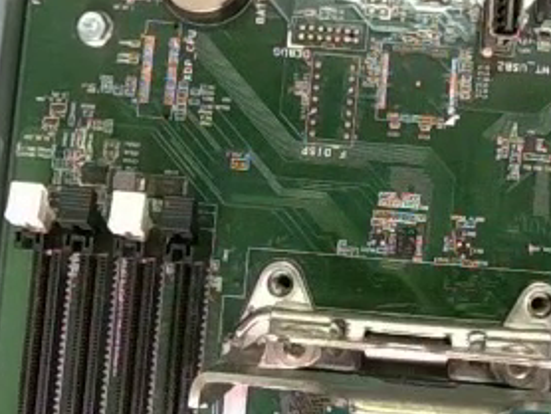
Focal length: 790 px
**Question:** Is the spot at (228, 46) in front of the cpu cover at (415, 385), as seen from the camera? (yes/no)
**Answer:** No

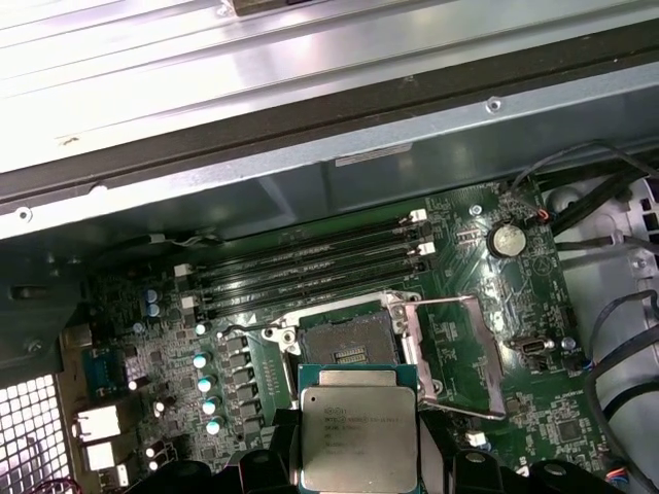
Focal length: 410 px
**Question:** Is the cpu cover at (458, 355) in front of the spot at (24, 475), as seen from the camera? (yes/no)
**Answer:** No

